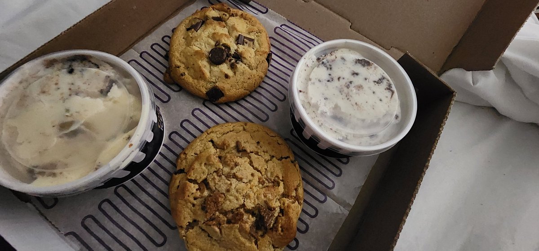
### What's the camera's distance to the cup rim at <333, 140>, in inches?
Roughly 12.2 inches.

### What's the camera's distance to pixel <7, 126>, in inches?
Roughly 11.6 inches.

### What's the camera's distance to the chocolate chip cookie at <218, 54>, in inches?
Roughly 14.1 inches.

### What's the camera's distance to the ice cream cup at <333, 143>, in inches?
Roughly 12.2 inches.

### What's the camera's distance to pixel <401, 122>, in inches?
Roughly 12.9 inches.

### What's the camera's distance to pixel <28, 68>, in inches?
Roughly 12.2 inches.

